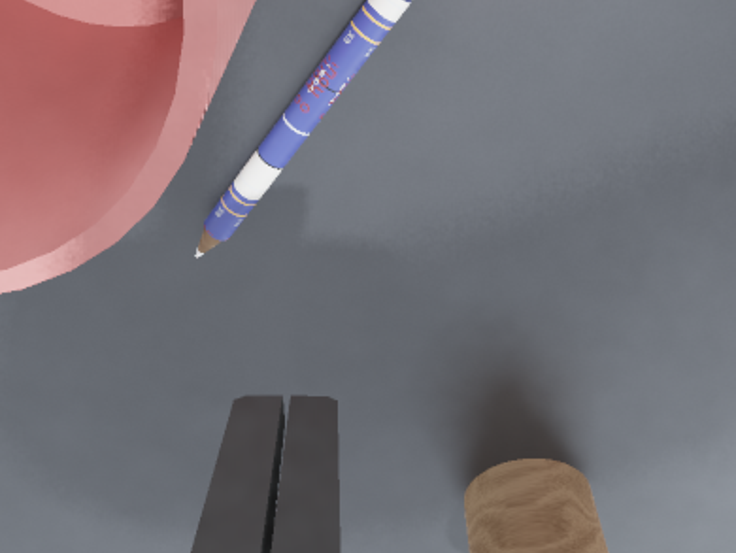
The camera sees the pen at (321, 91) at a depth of 15 cm.
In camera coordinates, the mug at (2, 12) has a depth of 14 cm.
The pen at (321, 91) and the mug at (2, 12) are 6 cm apart.
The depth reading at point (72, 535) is 27 cm.
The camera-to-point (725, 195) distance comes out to 18 cm.
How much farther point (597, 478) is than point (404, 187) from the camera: 7 cm.
